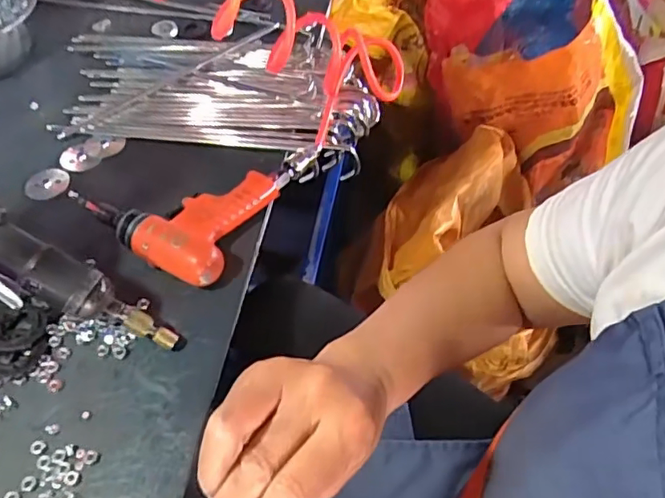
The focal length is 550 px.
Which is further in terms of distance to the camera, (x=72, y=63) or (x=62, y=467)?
(x=72, y=63)

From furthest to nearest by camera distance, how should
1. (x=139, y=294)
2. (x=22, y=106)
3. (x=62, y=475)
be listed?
(x=22, y=106), (x=139, y=294), (x=62, y=475)

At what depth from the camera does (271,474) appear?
24.1 cm

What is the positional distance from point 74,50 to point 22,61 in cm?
6.8

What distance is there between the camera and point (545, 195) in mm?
1038

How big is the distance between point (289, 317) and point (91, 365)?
0.221 meters

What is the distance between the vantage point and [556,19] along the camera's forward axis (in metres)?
1.108

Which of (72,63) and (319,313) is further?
(72,63)

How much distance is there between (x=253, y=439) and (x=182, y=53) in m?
0.617

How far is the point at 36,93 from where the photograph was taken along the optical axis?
0.705m

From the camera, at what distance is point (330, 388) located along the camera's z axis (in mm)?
259

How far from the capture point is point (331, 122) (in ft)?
2.149

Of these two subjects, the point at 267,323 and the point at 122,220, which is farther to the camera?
the point at 267,323

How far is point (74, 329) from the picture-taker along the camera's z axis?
0.485 m

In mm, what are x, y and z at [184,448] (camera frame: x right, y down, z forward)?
(-114, 153, 420)

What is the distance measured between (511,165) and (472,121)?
11.5 cm

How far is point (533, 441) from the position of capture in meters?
0.290

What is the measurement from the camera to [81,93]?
705 millimetres

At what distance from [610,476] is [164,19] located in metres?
0.793

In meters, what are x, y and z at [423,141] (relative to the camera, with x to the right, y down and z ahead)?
(0.198, -0.233, 1.190)

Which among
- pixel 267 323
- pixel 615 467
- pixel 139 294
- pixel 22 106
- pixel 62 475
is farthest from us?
pixel 22 106

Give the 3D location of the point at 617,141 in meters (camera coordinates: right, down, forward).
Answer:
(0.492, -0.186, 0.946)

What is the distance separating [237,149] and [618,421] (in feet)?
1.649
